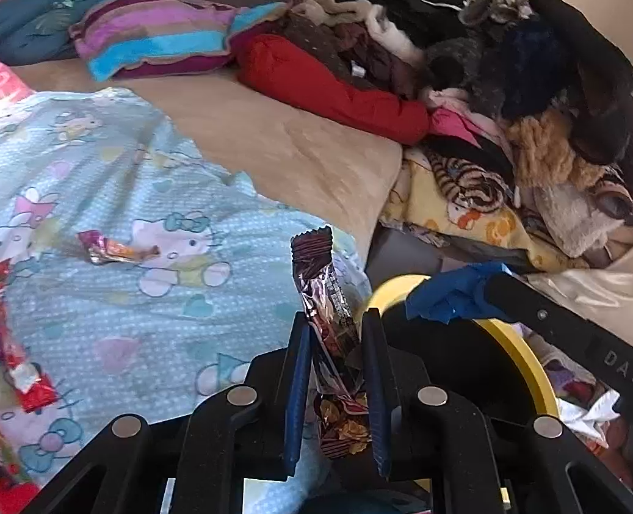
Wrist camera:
The distance between the lens and point x=171, y=212 is 38.6 centimeters.
The estimated distance from the brown snack wrapper @ x=327, y=312 to the small candy wrapper @ x=116, y=249 is 27.3 centimeters.
Taking depth into account, point x=557, y=333 and the blue cartoon blanket @ x=119, y=190 are 41.5 centimeters apart.
The small candy wrapper @ x=116, y=249 appears at a camera distance of 31.3 centimeters.
Point x=171, y=212 lies at a distance from point x=80, y=472 of about 36.5 centimeters.
Going straight from point x=542, y=208 to point x=422, y=464 covers 102.4 centimeters.
